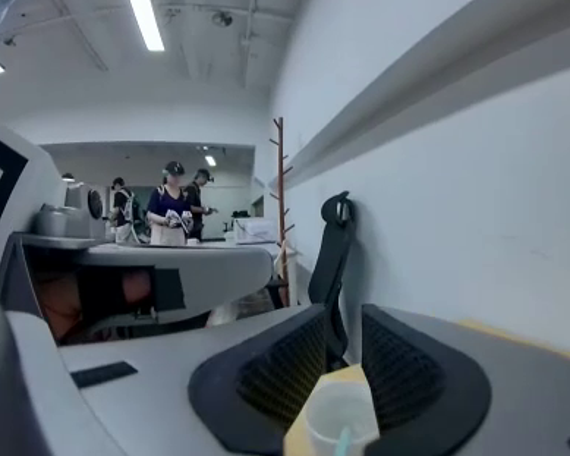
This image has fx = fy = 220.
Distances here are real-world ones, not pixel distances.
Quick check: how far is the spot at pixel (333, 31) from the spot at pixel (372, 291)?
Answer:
approximately 136.9 cm
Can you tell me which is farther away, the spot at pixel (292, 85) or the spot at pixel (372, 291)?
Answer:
the spot at pixel (292, 85)
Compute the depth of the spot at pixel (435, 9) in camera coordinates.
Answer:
approximately 29.8 cm
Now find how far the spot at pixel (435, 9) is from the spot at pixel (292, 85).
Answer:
approximately 166.9 cm
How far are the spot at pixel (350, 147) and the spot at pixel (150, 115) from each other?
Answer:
approximately 346.3 cm
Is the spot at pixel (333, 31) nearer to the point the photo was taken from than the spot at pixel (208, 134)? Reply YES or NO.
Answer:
YES
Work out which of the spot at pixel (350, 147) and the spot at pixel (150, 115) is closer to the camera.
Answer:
the spot at pixel (350, 147)
